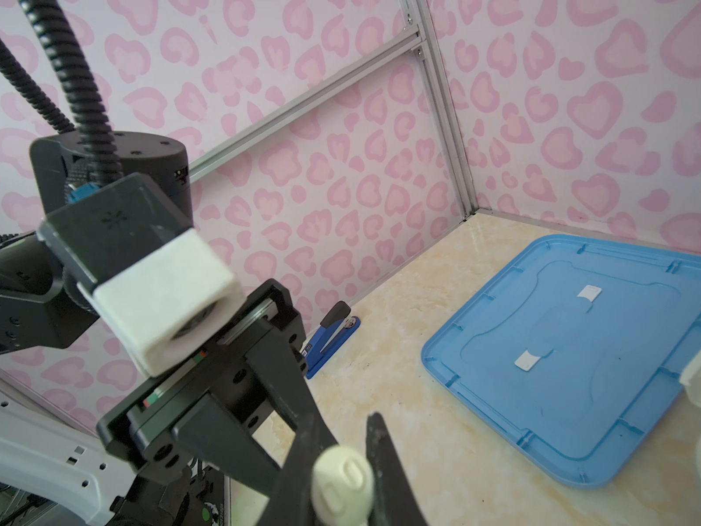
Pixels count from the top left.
Input: The point at (152,35) to the point at (205,134), how far (m)? Number only.
Output: 0.155
Input: The point at (366,376) to the point at (511,179), how far (m)? Number only.
Output: 0.497
Input: The point at (317,485) to the point at (146,222), how far (m)? Number only.
Output: 0.078
